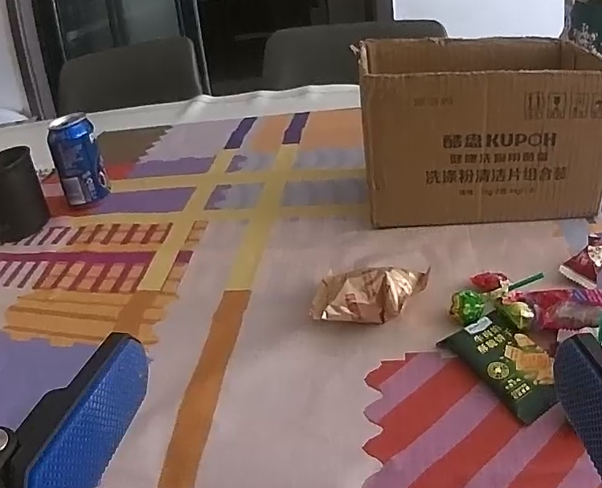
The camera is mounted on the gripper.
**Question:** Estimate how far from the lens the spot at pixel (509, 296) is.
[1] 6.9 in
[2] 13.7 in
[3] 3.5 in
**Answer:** 2

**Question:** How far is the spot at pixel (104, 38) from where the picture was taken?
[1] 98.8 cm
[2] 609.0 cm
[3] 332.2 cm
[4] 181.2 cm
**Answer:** 4

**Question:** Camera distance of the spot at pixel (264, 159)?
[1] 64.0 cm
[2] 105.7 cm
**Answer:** 1

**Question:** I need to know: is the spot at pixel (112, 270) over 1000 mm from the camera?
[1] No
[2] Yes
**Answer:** 1

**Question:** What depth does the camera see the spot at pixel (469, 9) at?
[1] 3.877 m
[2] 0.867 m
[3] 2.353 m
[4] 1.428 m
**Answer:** 4

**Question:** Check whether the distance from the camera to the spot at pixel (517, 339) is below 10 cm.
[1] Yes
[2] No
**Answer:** 2

